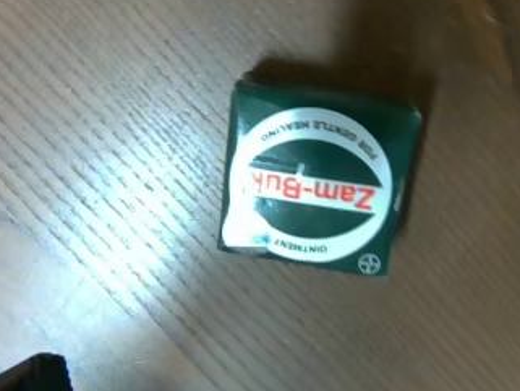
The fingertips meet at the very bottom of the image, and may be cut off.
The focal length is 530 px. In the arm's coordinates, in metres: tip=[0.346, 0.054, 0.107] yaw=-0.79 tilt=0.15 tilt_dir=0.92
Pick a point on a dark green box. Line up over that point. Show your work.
Dark green box: pixel (321, 151)
Where the gripper would land: (312, 208)
Error right in the picture: about 0.003 m
Error up in the picture: about 0.020 m
Picture right, in the arm's axes = (cos(yaw), sin(yaw)) = (cos(-0.79), sin(-0.79)) = (0.704, -0.710)
Picture up, in the arm's axes = (-sin(yaw), cos(yaw)) = (0.710, 0.704)
Move = error right * picture right + error up * picture up = 0.003 * (0.704, -0.710) + 0.020 * (0.710, 0.704) = (0.016, 0.012) m
New position = tip + move = (0.346, 0.054) + (0.016, 0.012) = (0.362, 0.066) m
Length of the move = sqrt(0.016^2 + 0.012^2) = 0.02000 m
Lined up to begin with (within 0.02 m)? 0.02000 >= 0.02, so no
